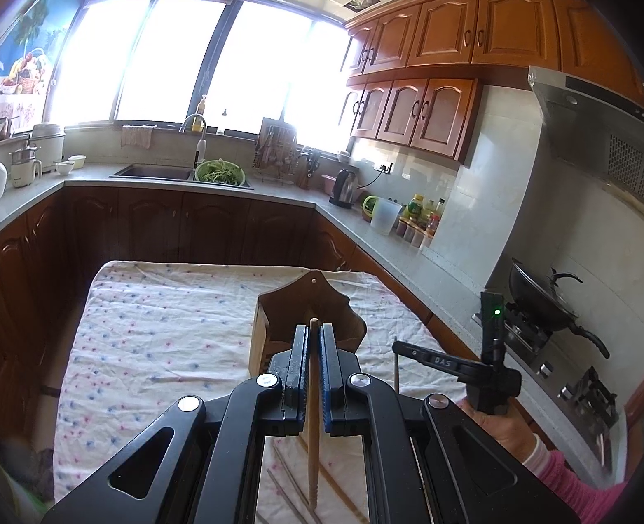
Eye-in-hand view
Could you estimate how much farther point (364,236) is from the camera than point (287,438)? A rough figure will do.
approximately 78 centimetres
Camera-wise, point (509,306) or point (327,164), which is closer?
point (509,306)
distance camera point (120,387)
A rough figure will do.
approximately 24 centimetres
Checking: how far is point (198,280) from my camera right now? A rough figure will do.
approximately 52 centimetres
What is the depth value of point (498,128)? A rough figure will do.
approximately 74 centimetres
If I drew a straight line from point (120,387) to point (287,438), how long would it be? A rough figure will do.
approximately 25 centimetres
